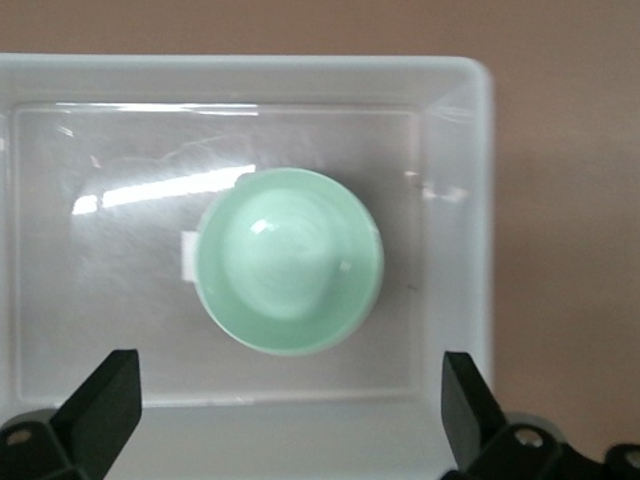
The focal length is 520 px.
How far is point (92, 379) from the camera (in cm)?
13.1
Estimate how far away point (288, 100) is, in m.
0.365
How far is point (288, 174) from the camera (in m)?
0.376
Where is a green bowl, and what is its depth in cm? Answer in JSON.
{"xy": [289, 260], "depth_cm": 37.8}
